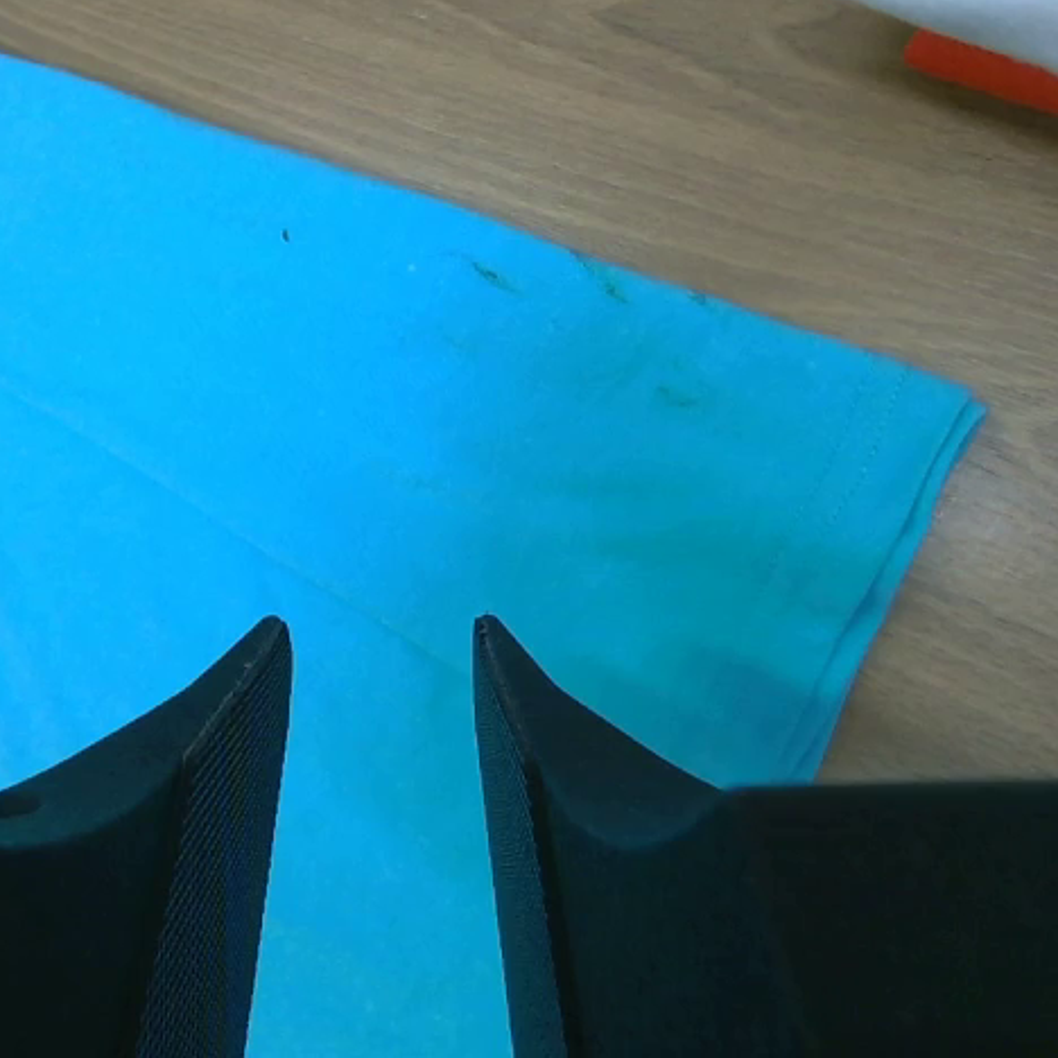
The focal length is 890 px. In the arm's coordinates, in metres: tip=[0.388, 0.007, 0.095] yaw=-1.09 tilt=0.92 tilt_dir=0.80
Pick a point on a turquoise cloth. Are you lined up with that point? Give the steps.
Turquoise cloth: at (114, 380)
Going straight down, the gripper lands at: (511, 592)
Offset right in the picture ≈ -0.122 m
Offset up in the picture ≈ 0.061 m
Picture right, in the arm's axes = (cos(yaw), sin(yaw)) = (cos(-1.09), sin(-1.09)) = (0.462, -0.887)
Picture up, in the arm's axes = (-sin(yaw), cos(yaw)) = (0.887, 0.462)
Move = offset right · picture right + offset up · picture up = -0.122 · (0.462, -0.887) + 0.061 · (0.887, 0.462) = (-0.002, 0.136) m
Target = tip + move = (0.388, 0.007) + (-0.002, 0.136) = (0.386, 0.143) m
Distance to move = √((-0.002)² + 0.136²) = 0.136 m
Lined up (within 0.02 m)? 0.136 ≥ 0.02, so no
